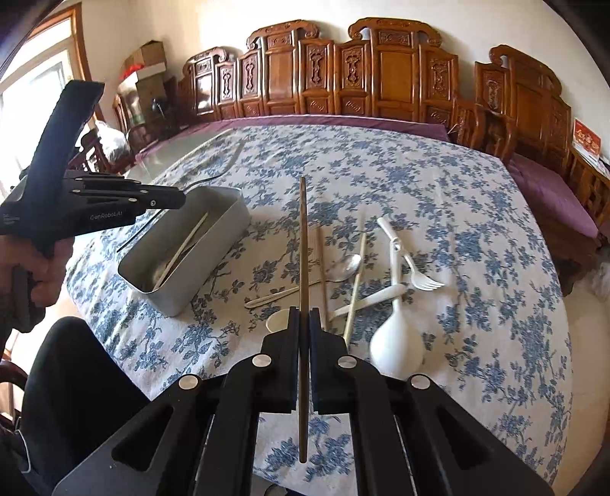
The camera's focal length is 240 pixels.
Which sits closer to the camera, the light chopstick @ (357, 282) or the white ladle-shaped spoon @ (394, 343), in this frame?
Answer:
The white ladle-shaped spoon
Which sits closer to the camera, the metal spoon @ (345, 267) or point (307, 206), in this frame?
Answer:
The metal spoon @ (345, 267)
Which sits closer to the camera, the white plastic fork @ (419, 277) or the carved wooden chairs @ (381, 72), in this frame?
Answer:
The white plastic fork
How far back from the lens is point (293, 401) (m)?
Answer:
0.066 meters
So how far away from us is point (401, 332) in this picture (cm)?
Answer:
19.8 centimeters
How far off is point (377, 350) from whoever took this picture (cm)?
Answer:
19.8 centimeters
